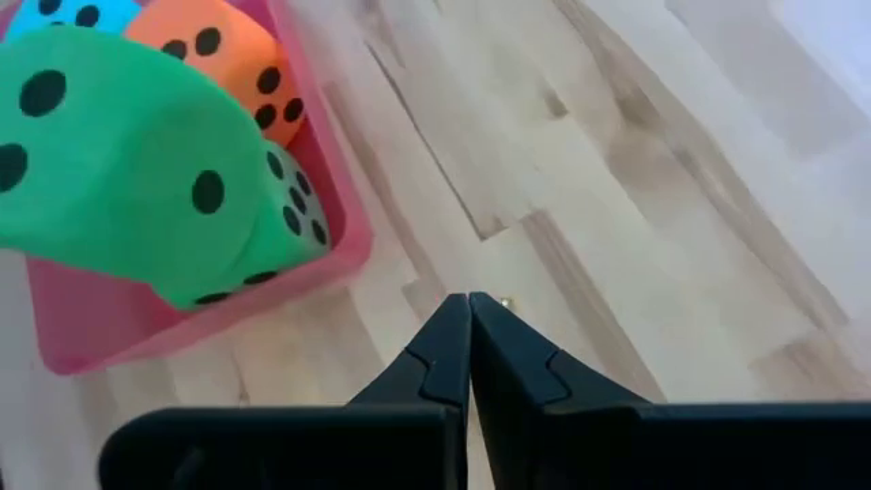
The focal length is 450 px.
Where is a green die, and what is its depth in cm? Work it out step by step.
Location: (131, 143)
Edges: (96, 270), (150, 47)
Span in the image = sqrt((150 - 96)**2 + (270 - 47)**2) = 229 px
Physical span ~ 8.3 cm
Distance from the camera = focal length * physical span / span in the image = 450 * 8.3 / 229 = 16.3 cm
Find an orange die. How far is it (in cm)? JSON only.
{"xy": [200, 31], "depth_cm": 23.8}
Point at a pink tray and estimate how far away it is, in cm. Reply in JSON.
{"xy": [106, 324], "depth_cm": 30.5}
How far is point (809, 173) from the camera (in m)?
0.244
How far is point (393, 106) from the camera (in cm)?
30.0
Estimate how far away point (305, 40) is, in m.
0.325
